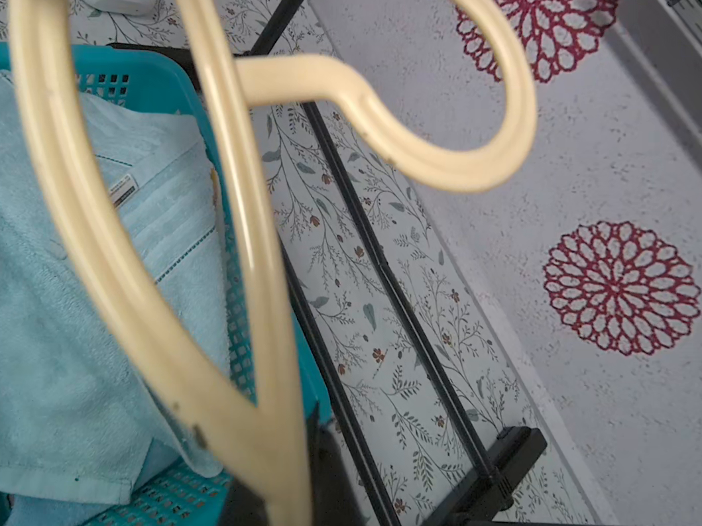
Robot, is the light blue terry towel seen at (56, 415) under 20 inches from your finger tips? yes
